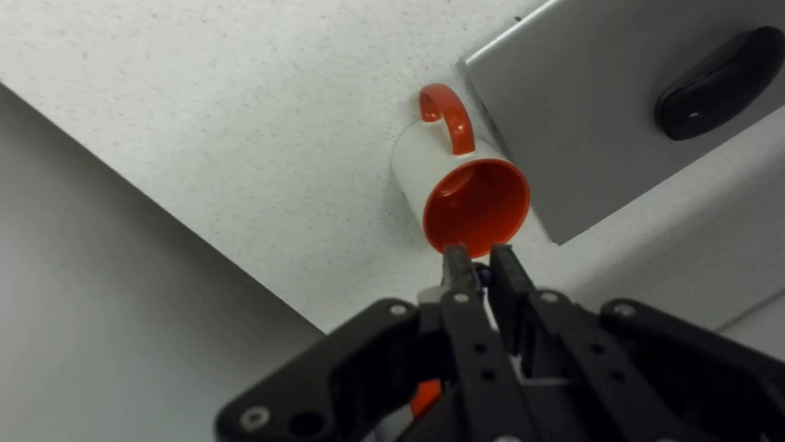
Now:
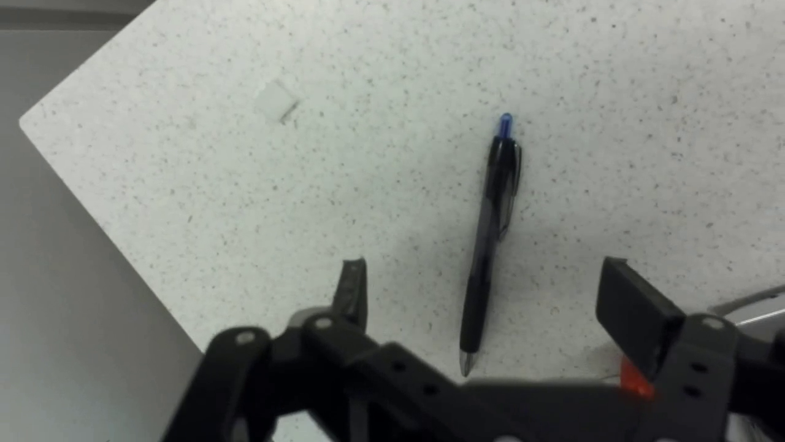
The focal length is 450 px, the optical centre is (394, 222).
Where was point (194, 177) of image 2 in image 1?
[83, 16]
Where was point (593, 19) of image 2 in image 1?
out of view
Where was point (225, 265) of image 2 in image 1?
[129, 92]
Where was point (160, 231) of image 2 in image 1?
[61, 71]
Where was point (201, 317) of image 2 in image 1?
[117, 145]
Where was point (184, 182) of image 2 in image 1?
[74, 22]
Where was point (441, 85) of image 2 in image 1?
out of view
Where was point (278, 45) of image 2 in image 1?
out of view
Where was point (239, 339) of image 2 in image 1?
on the gripper
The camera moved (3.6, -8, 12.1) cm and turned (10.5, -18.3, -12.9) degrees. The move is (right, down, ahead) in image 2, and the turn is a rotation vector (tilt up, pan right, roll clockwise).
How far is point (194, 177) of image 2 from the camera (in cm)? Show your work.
Same point in image 1: (83, 16)
Lens distortion: small
Corrected for the turn = (83, 16) rotated by (-10.5, 18.3, 12.9) degrees = (307, 91)
Shift in x = 307 - 194 = 113 px
Pixels from centre = 307 - 394 = -87 px
Depth = (focal length · move right - pixels from centre · move ahead) / shift = (450 · 3.6 - (-87) · 12.1) / 113 = (1620 - (-1052.7)) / 113 = 2672.7 / 113 = 23.7 cm
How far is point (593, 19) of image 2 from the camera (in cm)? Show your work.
Same point in image 1: out of view, so can't triangulate
Depth by eye ≈ 18.1 cm
